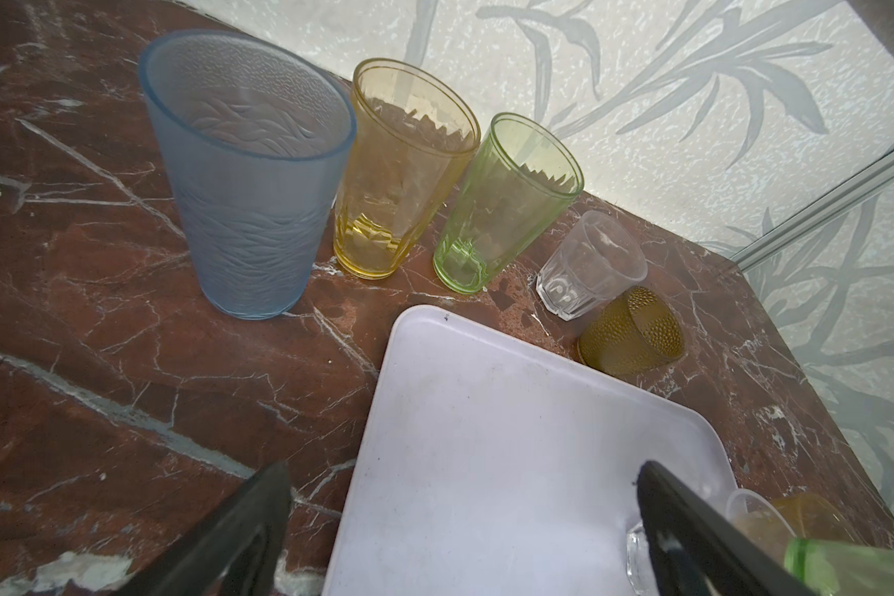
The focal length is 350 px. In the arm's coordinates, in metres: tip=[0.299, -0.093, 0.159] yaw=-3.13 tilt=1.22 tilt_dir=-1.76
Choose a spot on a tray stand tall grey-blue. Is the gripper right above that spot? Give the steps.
Tray stand tall grey-blue: pixel (248, 193)
Spot straight below the gripper: (345, 541)
Offset right in the picture ≈ -0.089 m
Offset up in the picture ≈ 0.101 m
Picture right, in the arm's axes = (cos(yaw), sin(yaw)) = (cos(-3.13), sin(-3.13)) = (-1.000, -0.012)
Picture up, in the arm's axes = (-sin(yaw), cos(yaw)) = (0.012, -1.000)
Move = offset right × picture right + offset up × picture up = -0.089 × (-1.000, -0.012) + 0.101 × (0.012, -1.000) = (0.090, -0.100) m
Goal = tip + move = (0.299, -0.093) + (0.090, -0.100) = (0.389, -0.193) m
Distance to move = √(0.090² + (-0.100)²) = 0.135 m
Lined up (within 0.02 m)? 0.135 ≥ 0.02, so no
